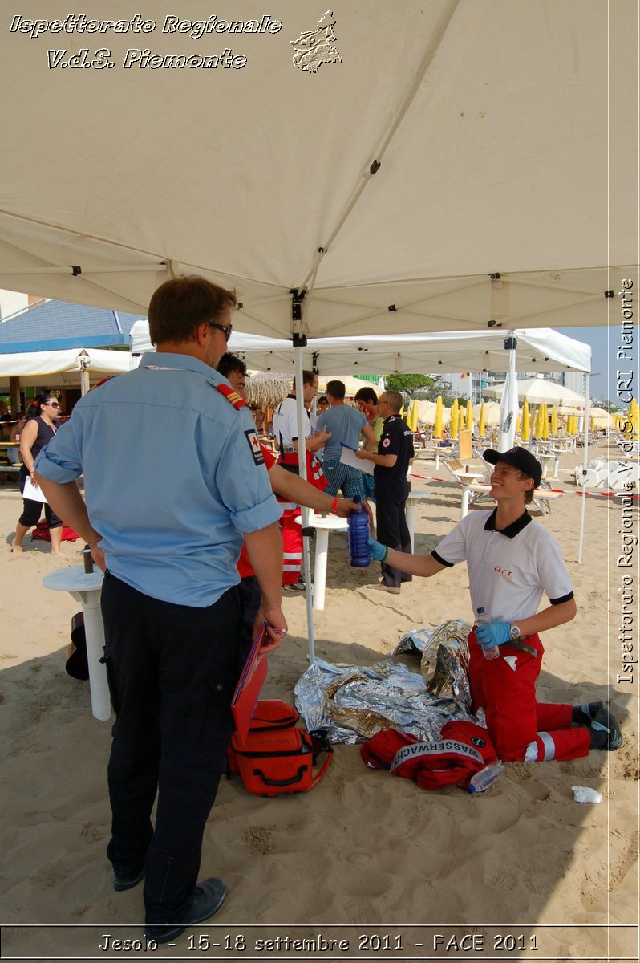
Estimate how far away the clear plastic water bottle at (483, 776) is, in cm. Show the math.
Endpoints: (468, 793), (501, 763)
Actual size: about 20.7 cm
Size in the image = sqrt((501 - 468)^2 + (793 - 763)^2) = 45 px
Focal length: about 570 px
Depth = focal length * actual size / size in the image = 570 * 20.7 / 45 = 262.2 cm
